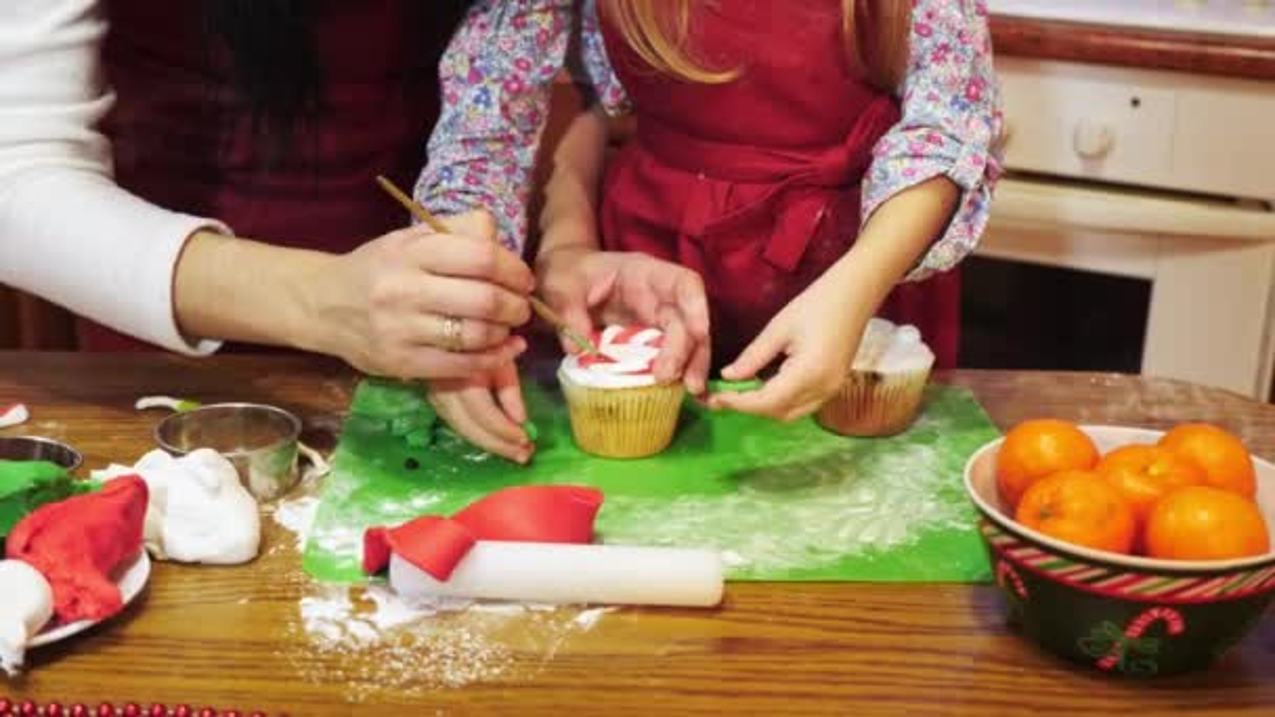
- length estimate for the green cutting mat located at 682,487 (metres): 0.4
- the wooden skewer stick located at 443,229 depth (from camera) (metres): 1.3
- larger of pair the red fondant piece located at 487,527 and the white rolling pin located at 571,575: white rolling pin
